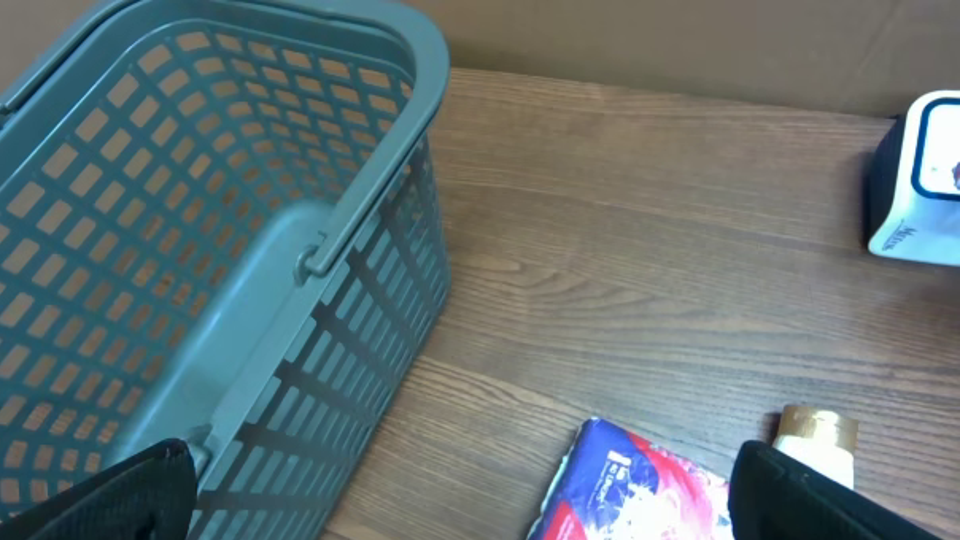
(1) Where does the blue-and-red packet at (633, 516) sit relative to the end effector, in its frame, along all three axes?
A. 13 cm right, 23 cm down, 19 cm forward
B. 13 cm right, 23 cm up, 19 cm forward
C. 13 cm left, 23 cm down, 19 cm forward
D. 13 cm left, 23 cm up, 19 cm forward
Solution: A. 13 cm right, 23 cm down, 19 cm forward
